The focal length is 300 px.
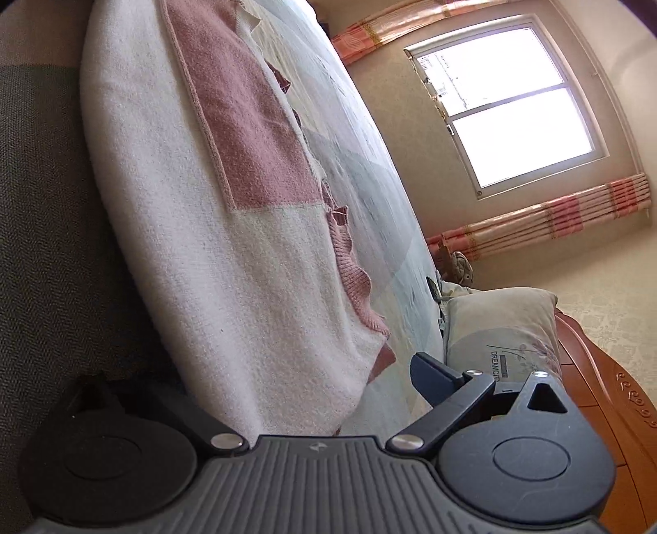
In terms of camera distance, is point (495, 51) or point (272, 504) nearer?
point (272, 504)

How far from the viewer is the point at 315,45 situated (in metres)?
0.59

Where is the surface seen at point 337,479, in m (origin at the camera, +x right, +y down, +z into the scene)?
(0.004, 0.037, 0.048)

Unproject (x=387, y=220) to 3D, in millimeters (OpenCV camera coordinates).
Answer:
(121, -106, 520)

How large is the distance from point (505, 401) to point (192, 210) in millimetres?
127

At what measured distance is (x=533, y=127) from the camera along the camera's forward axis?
1.97 m

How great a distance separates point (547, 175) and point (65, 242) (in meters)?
3.04

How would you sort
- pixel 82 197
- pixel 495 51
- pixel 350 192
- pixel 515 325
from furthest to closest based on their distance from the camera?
1. pixel 495 51
2. pixel 515 325
3. pixel 350 192
4. pixel 82 197

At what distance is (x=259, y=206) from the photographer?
146mm

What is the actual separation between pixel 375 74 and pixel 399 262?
96.73 inches

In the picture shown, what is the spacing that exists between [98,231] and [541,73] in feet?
10.85

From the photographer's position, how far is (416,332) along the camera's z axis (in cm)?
46.4

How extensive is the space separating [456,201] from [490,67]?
1.38m

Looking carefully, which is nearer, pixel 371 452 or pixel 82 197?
pixel 371 452

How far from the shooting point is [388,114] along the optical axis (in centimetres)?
225.5

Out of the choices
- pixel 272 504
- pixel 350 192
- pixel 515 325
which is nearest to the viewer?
pixel 272 504

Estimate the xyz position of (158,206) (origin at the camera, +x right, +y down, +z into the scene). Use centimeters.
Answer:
(-5.2, -2.4, 8.8)

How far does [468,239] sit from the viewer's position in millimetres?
2201

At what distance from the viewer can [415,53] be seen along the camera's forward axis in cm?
209.4

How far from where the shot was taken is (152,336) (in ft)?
0.31

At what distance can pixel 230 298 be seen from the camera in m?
0.11

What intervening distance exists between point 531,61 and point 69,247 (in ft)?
10.90

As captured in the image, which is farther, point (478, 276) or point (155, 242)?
point (478, 276)
